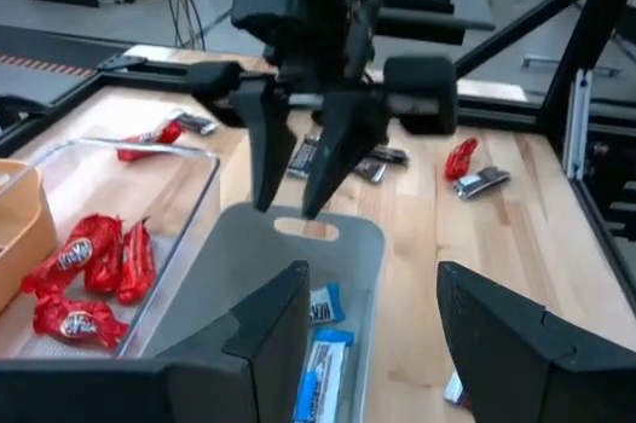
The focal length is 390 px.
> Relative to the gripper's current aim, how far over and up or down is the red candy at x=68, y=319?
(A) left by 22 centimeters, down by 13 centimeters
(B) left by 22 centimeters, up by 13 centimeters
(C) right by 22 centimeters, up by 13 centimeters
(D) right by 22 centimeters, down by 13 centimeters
A
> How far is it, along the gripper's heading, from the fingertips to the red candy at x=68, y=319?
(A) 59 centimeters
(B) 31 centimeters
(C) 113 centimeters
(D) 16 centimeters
D
